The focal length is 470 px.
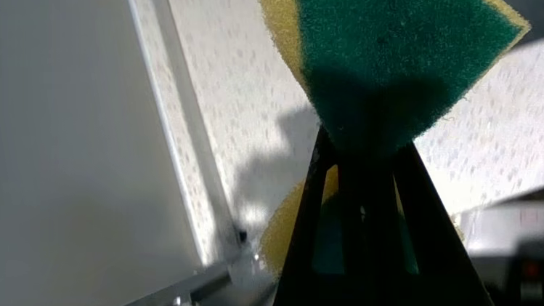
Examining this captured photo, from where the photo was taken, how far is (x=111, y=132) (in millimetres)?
243

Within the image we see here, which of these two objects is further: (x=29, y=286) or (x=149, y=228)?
(x=149, y=228)

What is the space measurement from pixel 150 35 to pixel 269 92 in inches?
3.60

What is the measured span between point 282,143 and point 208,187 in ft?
0.217

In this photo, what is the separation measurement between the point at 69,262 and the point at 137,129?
112 millimetres

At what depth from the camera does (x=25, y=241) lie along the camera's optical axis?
16.1cm

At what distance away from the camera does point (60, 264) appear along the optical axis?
0.172 meters

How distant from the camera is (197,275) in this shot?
0.286 meters

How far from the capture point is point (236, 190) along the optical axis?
0.350 metres

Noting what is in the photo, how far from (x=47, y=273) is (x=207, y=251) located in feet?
0.474

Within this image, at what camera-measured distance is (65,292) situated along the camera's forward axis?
0.168m

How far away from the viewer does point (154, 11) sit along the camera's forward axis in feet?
1.085

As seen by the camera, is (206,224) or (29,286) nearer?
(29,286)

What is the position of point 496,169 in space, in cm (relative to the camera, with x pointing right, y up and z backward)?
(15.9, -1.2, -31.9)

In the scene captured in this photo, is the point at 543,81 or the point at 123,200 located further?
the point at 543,81

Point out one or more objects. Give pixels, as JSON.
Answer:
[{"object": "sponge", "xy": [388, 35]}]

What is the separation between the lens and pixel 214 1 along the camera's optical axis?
1.218 feet

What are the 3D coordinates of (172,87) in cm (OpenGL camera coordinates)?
(-6.5, 4.4, -32.2)
